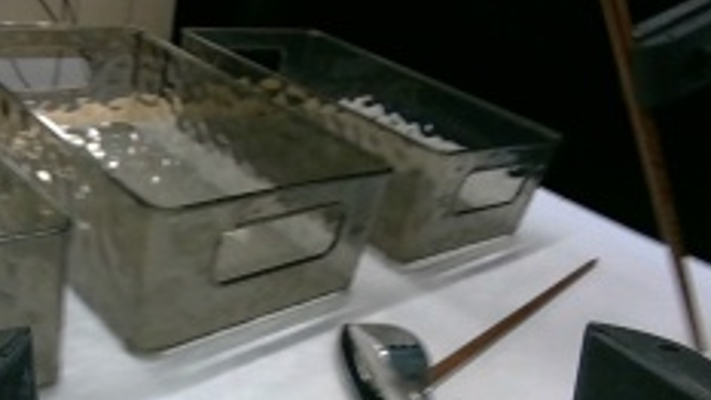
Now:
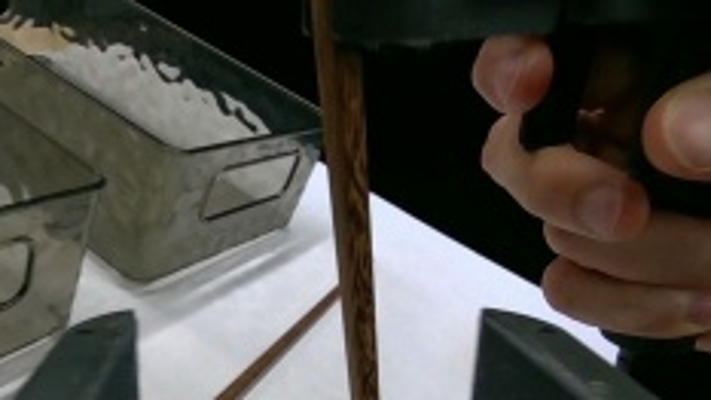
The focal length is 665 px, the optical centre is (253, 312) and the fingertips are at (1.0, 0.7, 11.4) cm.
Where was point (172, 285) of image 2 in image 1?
[424, 268]
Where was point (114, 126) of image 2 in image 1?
[387, 138]
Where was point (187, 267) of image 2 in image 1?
[435, 255]
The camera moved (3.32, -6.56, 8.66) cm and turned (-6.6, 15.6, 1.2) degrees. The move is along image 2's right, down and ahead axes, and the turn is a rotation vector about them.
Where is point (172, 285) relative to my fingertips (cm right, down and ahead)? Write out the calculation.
In image 1: (424, 268)
Lens distortion: small
With the camera's turn undone = (424, 268) rotated by (6.6, -15.6, -1.2) degrees = (238, 191)
Disparity in y = 191 - 285 = -94 px
Pixels from centre = 191 - 312 = -121 px
Depth = (focal length * move down - pixels from centre * move ahead) / disparity = (665 * (-6.56) - (-121) * 8.66) / (-94) = (-4362.4 - (-1047.86)) / (-94) = -3314.54 / (-94) = 35.3 cm
Right of the camera = (x - centre x) * depth / focal length = (172 - 253) * 35.3 / 665 = -4.3 cm
Down from the camera = (y - centre y) * depth / focal length = (285 - 312) * 35.3 / 665 = -1.4 cm
From the fingertips = (right, down, depth) - fingertips = (-4.3, -1.4, 35.3) - (1.0, 0.7, 11.4) = (-5.3, -2.1, 23.9) cm
Is that point where the fingertips would close? no
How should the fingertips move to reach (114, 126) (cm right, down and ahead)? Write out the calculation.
In image 1: (387, 138)
Lens distortion: small
With the camera's turn undone = (387, 138) rotated by (6.6, -15.6, -1.2) degrees = (201, 56)
Disparity in x = 201 - 114 = 87 px
Pixels from centre = 201 - 253 = -52 px
Depth = (focal length * move right - pixels from centre * move ahead) / disparity = (665 * 3.32 - (-52) * 8.66) / 87 = (2207.8 - (-450.32)) / 87 = 2658.12 / 87 = 30.6 cm
Right of the camera = (x - centre x) * depth / focal length = (114 - 253) * 30.6 / 665 = -6.4 cm
Down from the camera = (y - centre y) * depth / focal length = (126 - 312) * 30.6 / 665 = -8.6 cm
From the fingertips = (right, down, depth) - fingertips = (-6.4, -8.6, 30.6) - (1.0, 0.7, 11.4) = (-7.4, -9.3, 19.2) cm
Is that point where the fingertips would close? no
